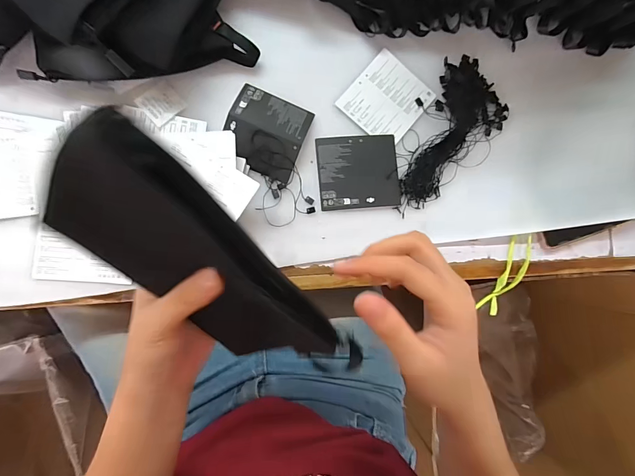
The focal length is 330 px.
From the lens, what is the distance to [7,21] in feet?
1.12

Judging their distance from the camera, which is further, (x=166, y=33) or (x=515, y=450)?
(x=515, y=450)

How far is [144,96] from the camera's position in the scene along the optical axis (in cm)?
38.5

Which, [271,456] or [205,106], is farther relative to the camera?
[205,106]

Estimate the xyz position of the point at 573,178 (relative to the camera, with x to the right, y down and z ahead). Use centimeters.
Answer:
(33.1, -7.8, 41.8)

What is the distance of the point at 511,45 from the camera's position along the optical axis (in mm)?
433

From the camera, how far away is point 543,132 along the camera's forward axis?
431 mm

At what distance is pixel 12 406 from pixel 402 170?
0.94 metres

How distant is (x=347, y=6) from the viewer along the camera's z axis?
1.321ft

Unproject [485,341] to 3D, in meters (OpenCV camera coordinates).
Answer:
(0.541, 0.330, 1.046)

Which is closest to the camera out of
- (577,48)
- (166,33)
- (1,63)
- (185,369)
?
(185,369)

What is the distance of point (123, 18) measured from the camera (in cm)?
32.0

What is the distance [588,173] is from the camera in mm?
420

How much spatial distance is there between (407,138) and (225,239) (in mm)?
323

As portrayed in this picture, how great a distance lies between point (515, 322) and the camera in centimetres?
100.6

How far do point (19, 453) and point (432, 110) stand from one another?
3.443ft

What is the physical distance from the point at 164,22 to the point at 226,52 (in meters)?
0.07

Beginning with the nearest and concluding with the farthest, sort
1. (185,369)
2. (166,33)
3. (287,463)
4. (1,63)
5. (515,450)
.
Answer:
1. (185,369)
2. (287,463)
3. (166,33)
4. (1,63)
5. (515,450)

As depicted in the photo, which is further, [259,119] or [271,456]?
[259,119]

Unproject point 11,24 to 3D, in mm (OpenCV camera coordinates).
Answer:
(-306, -215, 347)

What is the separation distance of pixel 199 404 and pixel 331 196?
29.1cm

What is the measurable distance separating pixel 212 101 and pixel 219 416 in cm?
36.0

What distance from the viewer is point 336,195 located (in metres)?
0.40
